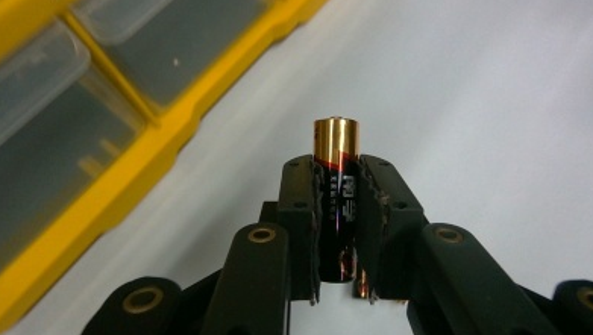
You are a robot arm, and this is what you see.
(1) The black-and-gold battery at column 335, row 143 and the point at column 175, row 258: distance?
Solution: 14.0 centimetres.
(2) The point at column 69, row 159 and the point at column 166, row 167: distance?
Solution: 5.3 centimetres.
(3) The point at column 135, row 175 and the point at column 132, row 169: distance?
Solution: 0.4 centimetres.
